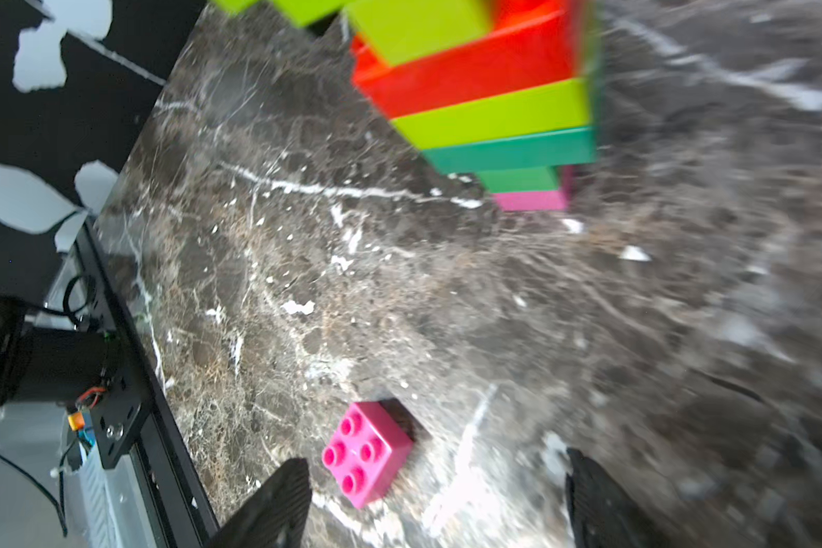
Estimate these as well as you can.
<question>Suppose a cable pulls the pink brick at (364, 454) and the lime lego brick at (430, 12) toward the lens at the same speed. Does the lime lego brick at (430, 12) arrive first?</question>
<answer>Yes.</answer>
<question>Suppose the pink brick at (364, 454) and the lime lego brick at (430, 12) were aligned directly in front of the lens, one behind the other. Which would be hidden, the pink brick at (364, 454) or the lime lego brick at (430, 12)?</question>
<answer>The pink brick.</answer>
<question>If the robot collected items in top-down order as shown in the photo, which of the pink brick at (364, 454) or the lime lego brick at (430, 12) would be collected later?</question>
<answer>The pink brick.</answer>
